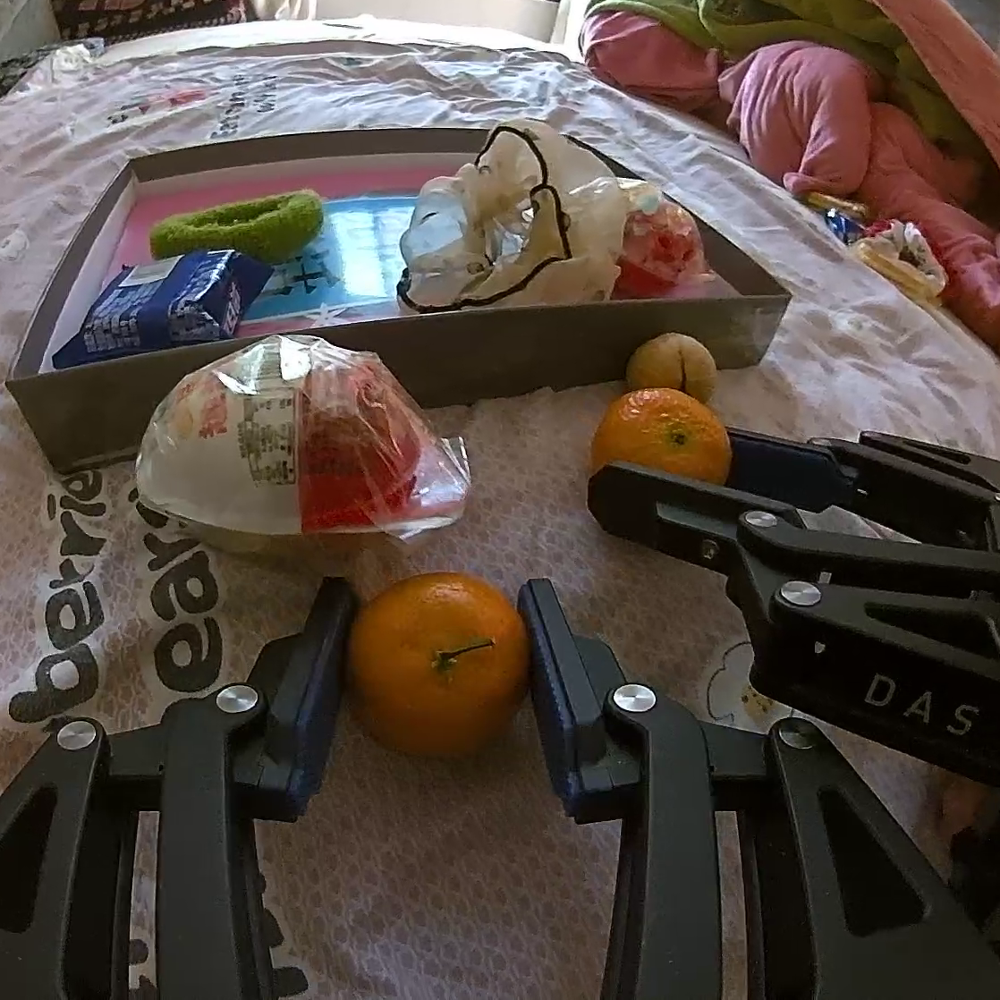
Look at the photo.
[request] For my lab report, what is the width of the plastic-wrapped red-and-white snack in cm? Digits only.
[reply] 4.4
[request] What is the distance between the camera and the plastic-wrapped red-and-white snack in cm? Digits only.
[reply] 10.6
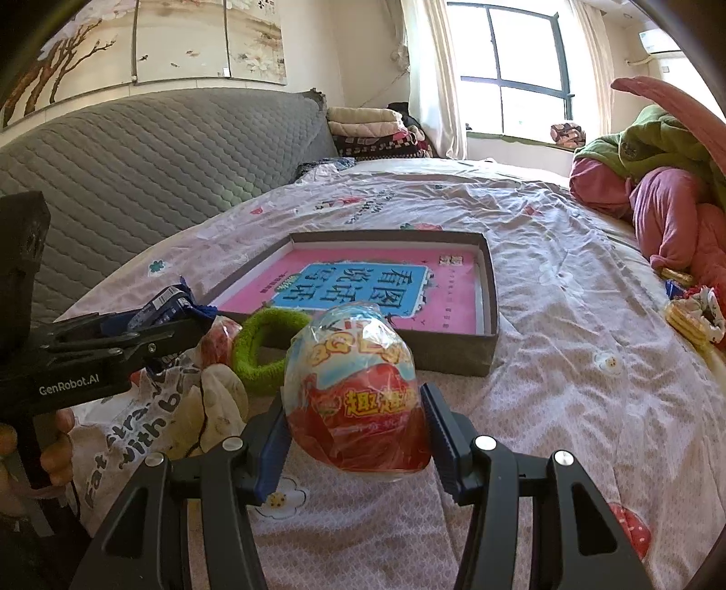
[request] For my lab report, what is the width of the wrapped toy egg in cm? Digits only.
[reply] 4.8
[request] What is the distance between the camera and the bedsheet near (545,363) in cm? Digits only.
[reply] 18.6
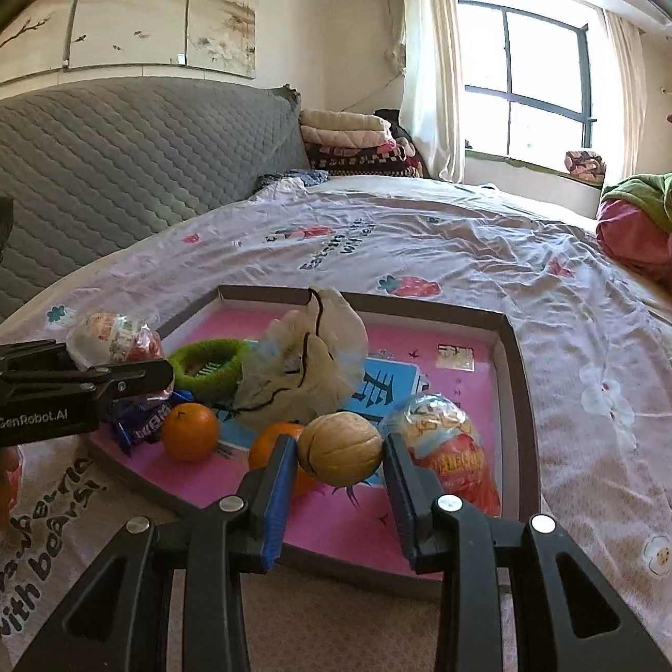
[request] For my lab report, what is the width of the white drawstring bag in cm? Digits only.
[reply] 9.6
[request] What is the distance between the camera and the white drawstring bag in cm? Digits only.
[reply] 18.5
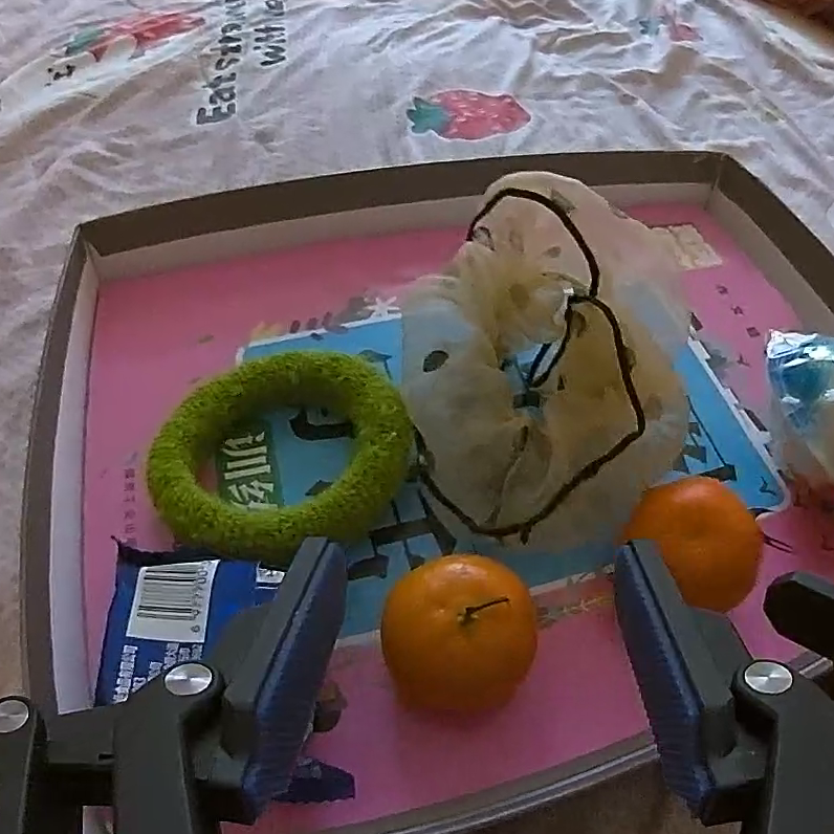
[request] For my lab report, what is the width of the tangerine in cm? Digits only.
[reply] 3.7
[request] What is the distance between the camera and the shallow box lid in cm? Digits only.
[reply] 18.4
